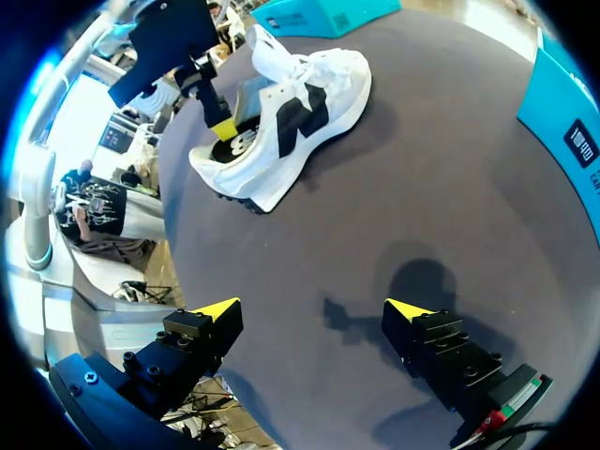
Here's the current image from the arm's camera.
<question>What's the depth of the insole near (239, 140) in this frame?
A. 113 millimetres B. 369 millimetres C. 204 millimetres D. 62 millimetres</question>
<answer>C.</answer>
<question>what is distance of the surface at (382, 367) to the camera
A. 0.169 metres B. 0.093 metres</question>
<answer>A.</answer>
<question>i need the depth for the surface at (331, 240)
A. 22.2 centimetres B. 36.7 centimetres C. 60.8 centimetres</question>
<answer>A.</answer>
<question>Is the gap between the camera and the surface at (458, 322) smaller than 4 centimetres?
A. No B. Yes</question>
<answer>A.</answer>
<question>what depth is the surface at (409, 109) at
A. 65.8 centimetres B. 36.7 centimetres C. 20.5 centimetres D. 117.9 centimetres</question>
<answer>C.</answer>
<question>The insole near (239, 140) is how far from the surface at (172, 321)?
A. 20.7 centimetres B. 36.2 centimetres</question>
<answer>A.</answer>
